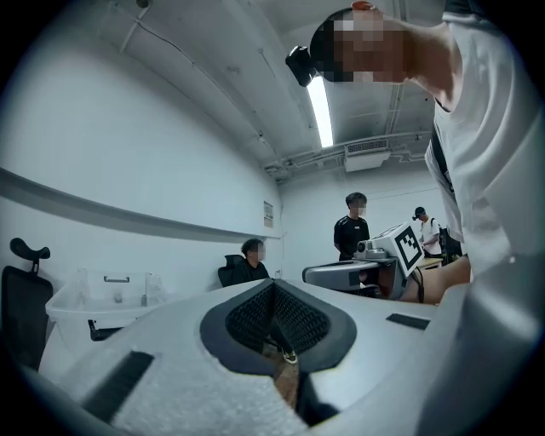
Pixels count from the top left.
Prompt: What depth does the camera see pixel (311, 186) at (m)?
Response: 2.97 m

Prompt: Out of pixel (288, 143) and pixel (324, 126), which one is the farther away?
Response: Pixel (288, 143)

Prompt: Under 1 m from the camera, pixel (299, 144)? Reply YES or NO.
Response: NO

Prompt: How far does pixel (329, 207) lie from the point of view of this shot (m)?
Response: 2.71 m

